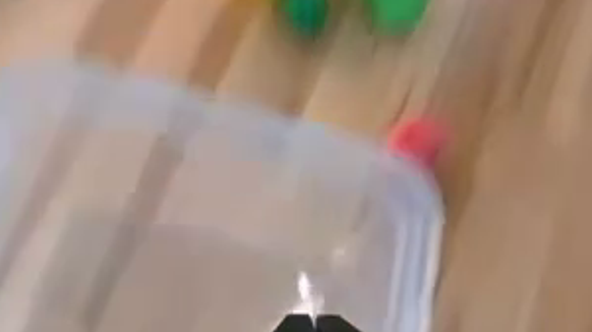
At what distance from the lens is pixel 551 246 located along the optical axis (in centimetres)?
31.7

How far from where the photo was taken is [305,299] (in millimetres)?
283

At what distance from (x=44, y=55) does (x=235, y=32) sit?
9.6 centimetres

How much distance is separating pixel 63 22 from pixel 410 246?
7.98 inches

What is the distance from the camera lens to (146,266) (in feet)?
0.904

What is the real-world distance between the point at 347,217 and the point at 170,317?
95mm

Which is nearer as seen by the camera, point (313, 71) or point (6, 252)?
point (6, 252)

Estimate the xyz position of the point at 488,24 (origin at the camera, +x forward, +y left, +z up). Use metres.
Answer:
(0.372, -0.107, 0.078)

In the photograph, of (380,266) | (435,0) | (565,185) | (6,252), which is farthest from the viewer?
(435,0)

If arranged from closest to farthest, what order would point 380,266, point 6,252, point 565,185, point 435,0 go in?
point 6,252 < point 380,266 < point 565,185 < point 435,0

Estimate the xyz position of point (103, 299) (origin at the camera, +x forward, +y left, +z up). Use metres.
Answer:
(0.266, 0.083, -0.057)

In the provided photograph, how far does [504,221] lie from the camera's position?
0.319 meters

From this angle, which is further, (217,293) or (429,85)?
(429,85)

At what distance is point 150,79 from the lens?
12.46 inches

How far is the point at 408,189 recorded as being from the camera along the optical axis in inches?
12.45

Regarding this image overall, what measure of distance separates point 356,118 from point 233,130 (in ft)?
0.209

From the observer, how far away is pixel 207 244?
28.5cm

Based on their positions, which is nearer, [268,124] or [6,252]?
[6,252]

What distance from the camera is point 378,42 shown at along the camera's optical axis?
0.352m

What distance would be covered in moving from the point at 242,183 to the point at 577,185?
0.570 ft

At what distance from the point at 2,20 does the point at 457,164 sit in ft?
0.776

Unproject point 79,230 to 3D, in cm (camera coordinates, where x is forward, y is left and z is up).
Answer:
(27.7, 9.6, -2.9)

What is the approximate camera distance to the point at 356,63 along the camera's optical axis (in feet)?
1.127
